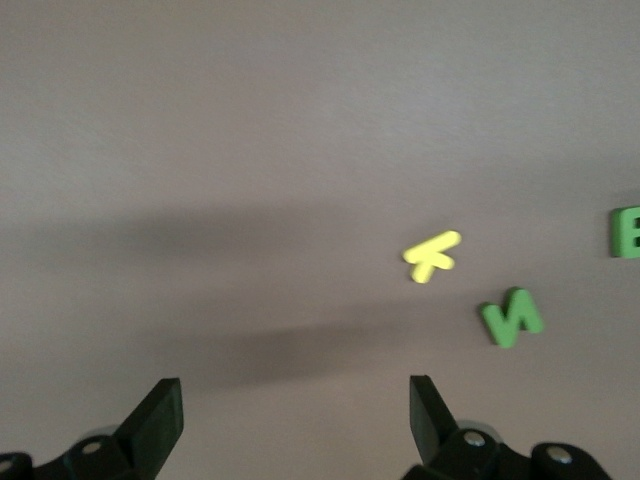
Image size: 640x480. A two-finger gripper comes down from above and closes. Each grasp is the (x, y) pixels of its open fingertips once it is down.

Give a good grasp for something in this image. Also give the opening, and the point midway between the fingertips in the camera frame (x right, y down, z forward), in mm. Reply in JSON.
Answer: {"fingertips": [[418, 223], [445, 285]], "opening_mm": 43, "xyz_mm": [67, 8, 237]}

